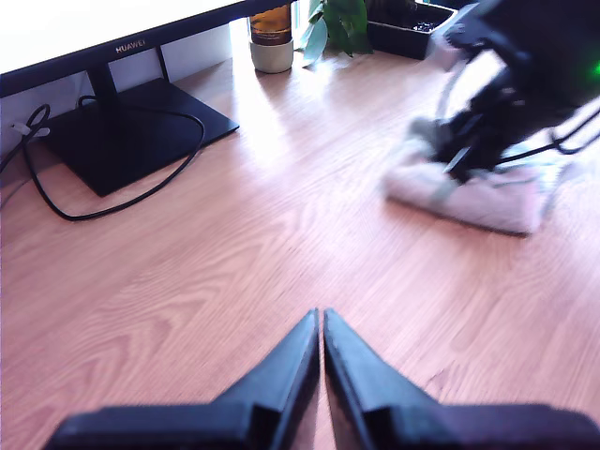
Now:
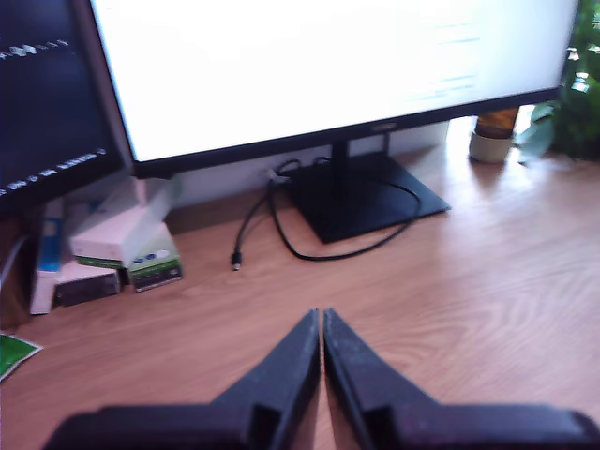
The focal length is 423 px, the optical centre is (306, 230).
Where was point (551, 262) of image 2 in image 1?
[336, 160]
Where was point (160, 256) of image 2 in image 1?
out of view
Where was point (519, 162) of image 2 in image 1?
[304, 67]
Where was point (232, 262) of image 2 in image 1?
out of view
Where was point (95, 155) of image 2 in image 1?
out of view
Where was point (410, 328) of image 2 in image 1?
[205, 262]
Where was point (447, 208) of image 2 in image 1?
[236, 127]
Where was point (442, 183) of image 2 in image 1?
[231, 102]
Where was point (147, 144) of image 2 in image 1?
out of view
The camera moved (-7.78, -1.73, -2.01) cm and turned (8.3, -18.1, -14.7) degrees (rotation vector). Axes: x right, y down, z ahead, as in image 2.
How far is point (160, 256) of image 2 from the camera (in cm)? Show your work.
Match in image 1: out of view, so can't triangulate
Estimated depth ≈ 42.4 cm
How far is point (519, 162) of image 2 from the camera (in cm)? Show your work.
Match in image 1: (304, 67)
Lens distortion: small
With the camera's turn undone = (304, 67) rotated by (-8.3, 18.1, 14.7) degrees = (473, 148)
Shift in x = 473 − 519 = -46 px
Pixels from centre = 473 − 306 = 167 px
Depth = (focal length × move right − pixels from centre × move ahead) ÷ shift = (423 × (-7.78) − 167 × (-2.01)) ÷ (-46) = (-3290.94 − (-335.67)) ÷ (-46) = -2955.27 ÷ (-46) = 64.2 cm
